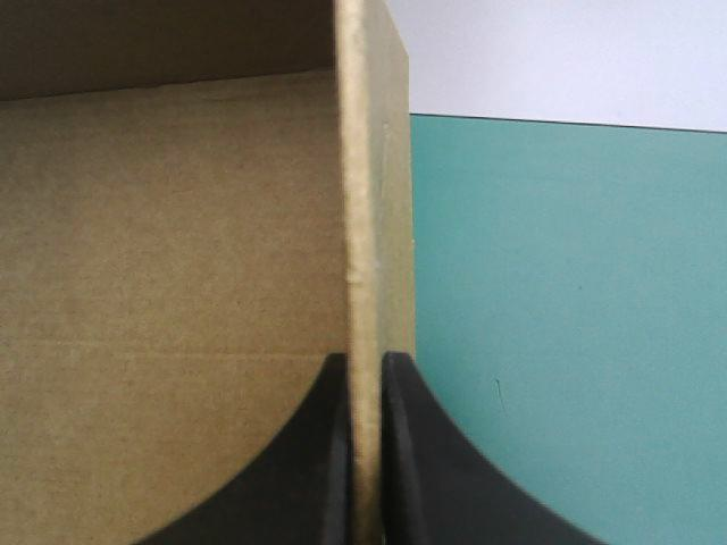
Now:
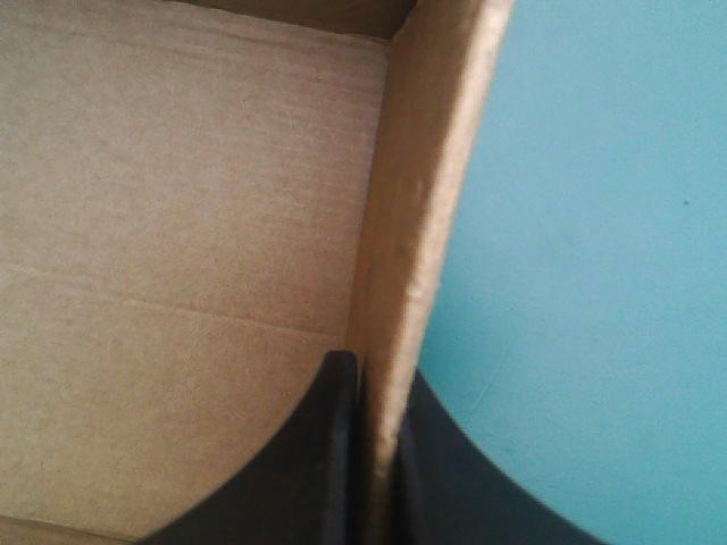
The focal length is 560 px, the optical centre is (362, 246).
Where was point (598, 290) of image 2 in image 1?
hidden
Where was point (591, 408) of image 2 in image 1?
hidden
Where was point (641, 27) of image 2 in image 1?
[469, 285]
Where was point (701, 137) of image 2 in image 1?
[506, 344]
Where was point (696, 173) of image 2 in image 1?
[505, 364]
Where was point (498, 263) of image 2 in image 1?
hidden
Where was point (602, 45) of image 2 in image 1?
[449, 295]
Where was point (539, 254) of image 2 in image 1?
hidden
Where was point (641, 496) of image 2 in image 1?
out of view
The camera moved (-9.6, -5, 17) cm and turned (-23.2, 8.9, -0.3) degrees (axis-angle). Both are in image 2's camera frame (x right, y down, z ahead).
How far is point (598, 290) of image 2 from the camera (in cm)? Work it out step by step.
Match in image 1: hidden, so can't triangulate
Estimated depth ≈ 22.4 cm
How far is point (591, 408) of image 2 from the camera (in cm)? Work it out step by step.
Match in image 1: hidden, so can't triangulate
Estimated depth ≈ 22.2 cm
